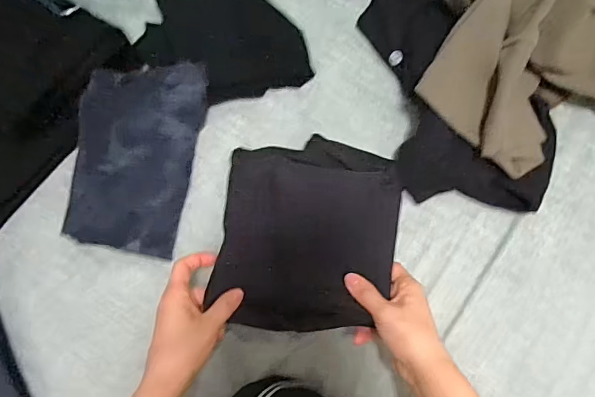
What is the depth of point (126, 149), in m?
0.48
